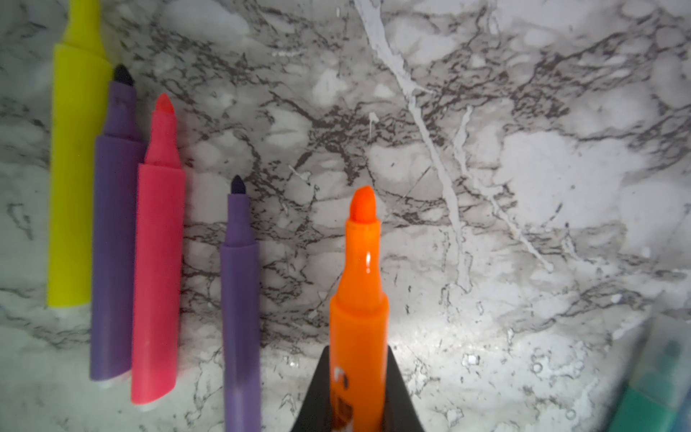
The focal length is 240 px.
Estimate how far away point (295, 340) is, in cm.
11.4
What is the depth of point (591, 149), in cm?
10.5
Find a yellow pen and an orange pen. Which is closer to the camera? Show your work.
Yellow pen: pixel (82, 74), depth ≈ 8.9 cm
Orange pen: pixel (358, 320), depth ≈ 5.7 cm
Compare the depths: 5.7 < 8.9
Closer: orange pen
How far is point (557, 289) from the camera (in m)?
0.112
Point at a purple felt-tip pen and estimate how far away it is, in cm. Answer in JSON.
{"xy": [241, 248], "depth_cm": 9.6}
